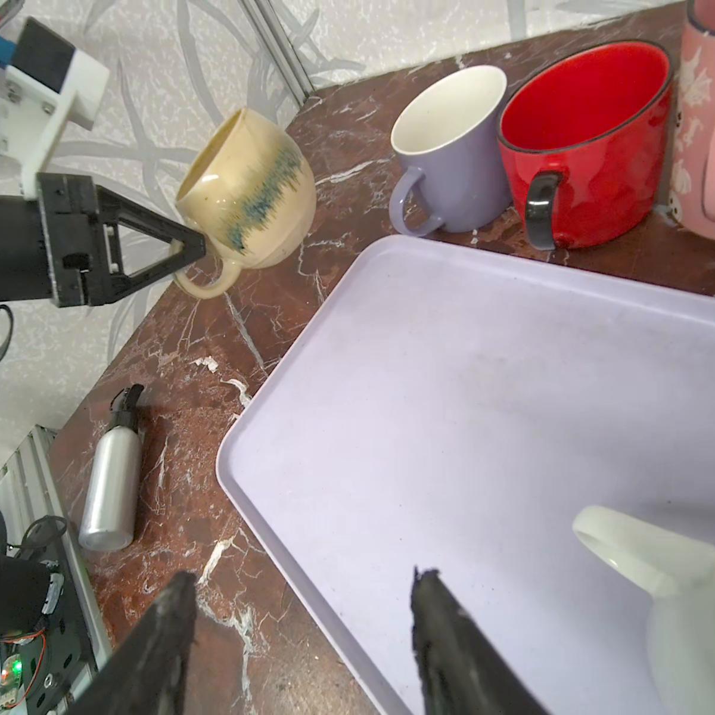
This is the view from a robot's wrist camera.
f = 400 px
Query: For a viewer looking at a mirror reflection of this photo, which item sits on the left-hand side, the handle at (545, 185) or the cream mug at (247, 195)?
Result: the handle
Query: After the handle at (545, 185) and the cream mug at (247, 195) trade places, the cream mug at (247, 195) ends up on which side of where it started in the image, left or right?
Result: right
